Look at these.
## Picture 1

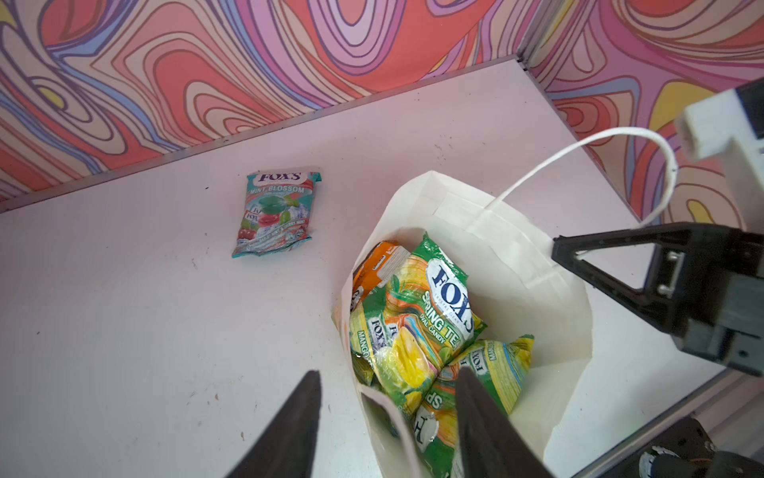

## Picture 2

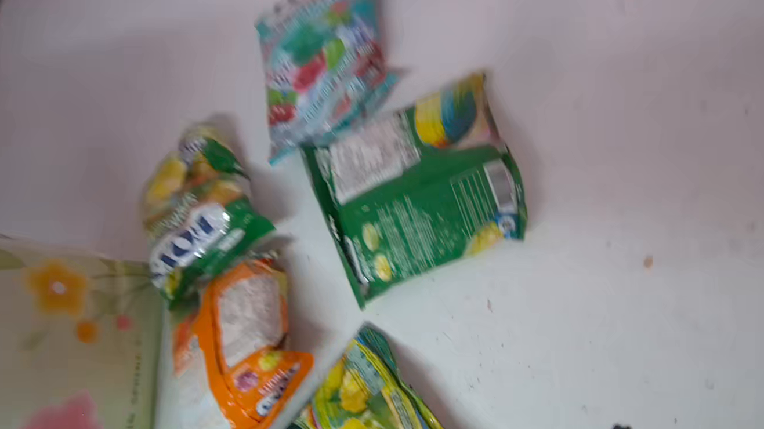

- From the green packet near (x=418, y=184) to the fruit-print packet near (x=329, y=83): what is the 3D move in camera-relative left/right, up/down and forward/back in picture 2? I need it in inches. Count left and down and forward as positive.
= +2.9, -3.3, +1.8
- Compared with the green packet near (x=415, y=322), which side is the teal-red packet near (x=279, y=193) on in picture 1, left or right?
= left
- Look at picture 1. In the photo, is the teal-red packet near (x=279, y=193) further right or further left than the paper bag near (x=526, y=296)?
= left
